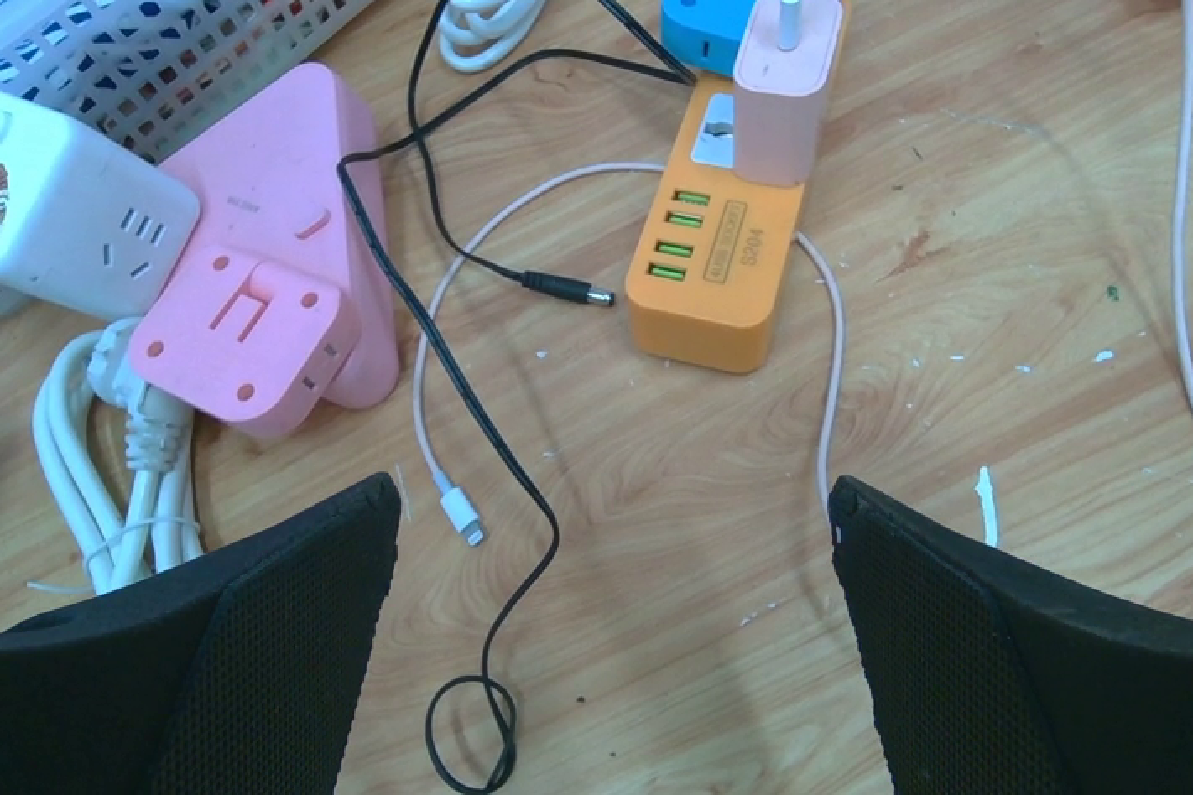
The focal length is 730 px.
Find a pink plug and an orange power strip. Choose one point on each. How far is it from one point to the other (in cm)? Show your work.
Pink plug: pixel (791, 44), depth ≈ 21.3 cm
Orange power strip: pixel (722, 223), depth ≈ 24.2 cm
Gap across the image ≈ 4.9 cm
Depth gap = 24.2 - 21.3 = 2.9 cm
Total distance = sqrt(gap across the image^2 + depth gap^2) = sqrt(4.9^2 + 2.9^2) = 5.7 cm
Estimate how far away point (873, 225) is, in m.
0.273
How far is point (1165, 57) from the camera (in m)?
0.284
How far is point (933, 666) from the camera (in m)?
0.098
